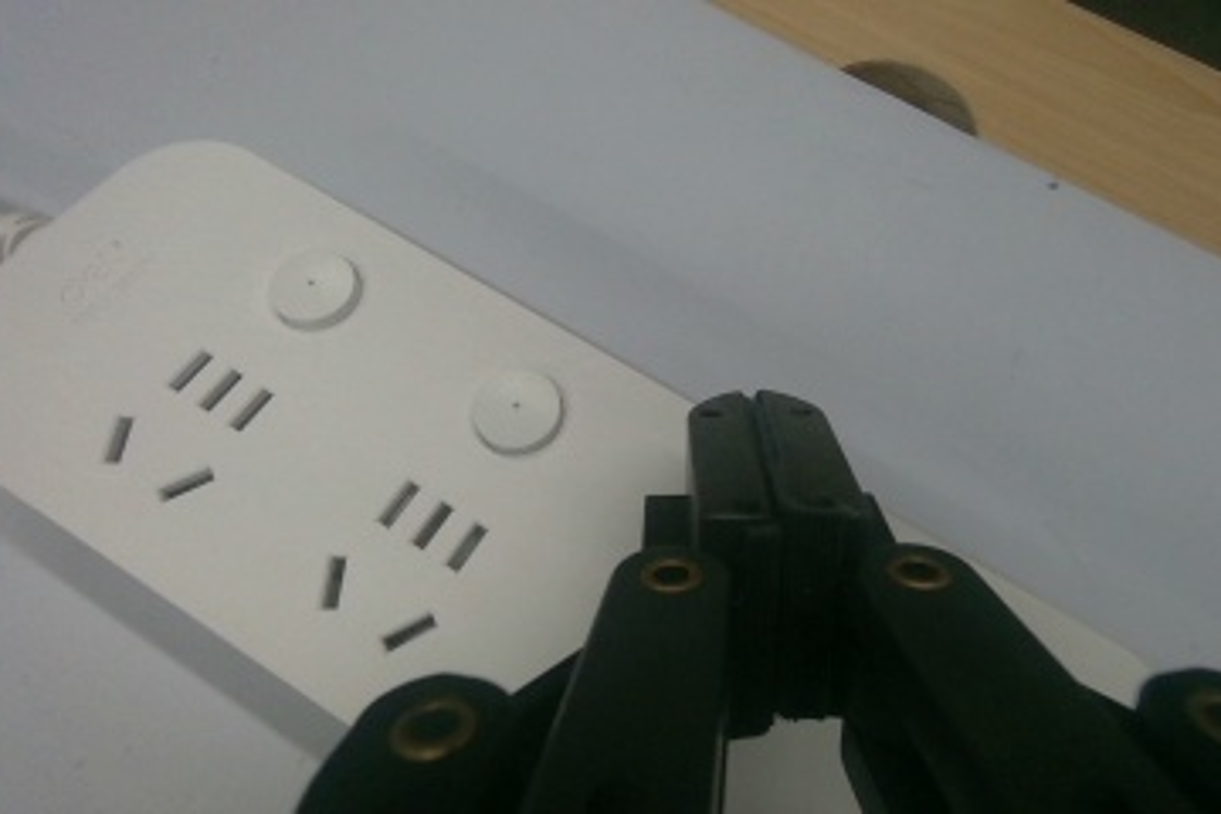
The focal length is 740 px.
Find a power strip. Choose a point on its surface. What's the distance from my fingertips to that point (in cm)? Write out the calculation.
Where the fingertips would meet: at (728, 449), depth ≈ 11.2 cm
Power strip: at (340, 449), depth ≈ 11.4 cm
Forward = object depth − fingertip depth = 11.4 − 11.2 = 0.2 cm
Right of the fingertips ≈ -6.0 cm
Down from the fingertips ≈ 0.0 cm
Total distance = √(forward² + right² + down²) = √(0.2² + (-6.0)² + 0.0²) = 6.0 cm
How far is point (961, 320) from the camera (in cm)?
17.2
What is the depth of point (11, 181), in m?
0.164
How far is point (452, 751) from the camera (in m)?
0.054
